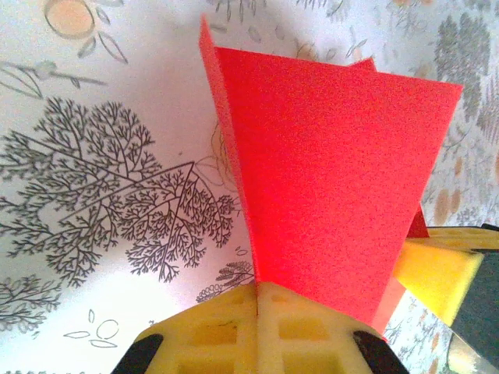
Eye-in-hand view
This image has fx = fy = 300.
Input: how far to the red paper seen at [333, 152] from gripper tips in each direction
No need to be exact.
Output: 3 centimetres right / 3 centimetres up / 4 centimetres forward
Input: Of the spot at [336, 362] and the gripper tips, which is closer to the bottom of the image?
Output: the spot at [336, 362]
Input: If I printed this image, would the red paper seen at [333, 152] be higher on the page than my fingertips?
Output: yes
